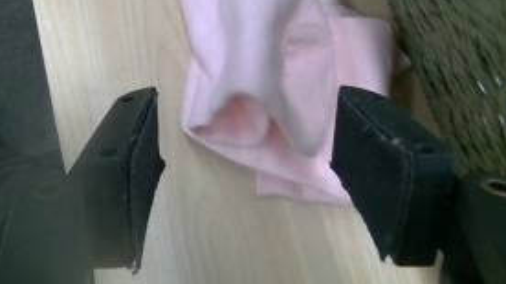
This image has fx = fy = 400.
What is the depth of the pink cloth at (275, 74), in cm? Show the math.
Physical size ~ 9.4 cm
Opposite edges: (189, 74), (391, 74)
Size in pixels = 391 - 189 = 202 px
Distance from the camera = focal length * physical size / size in pixels = 400 * 9.4 / 202 = 18.6 cm
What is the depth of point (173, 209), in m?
0.200
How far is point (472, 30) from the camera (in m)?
0.124
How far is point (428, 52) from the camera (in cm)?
16.2
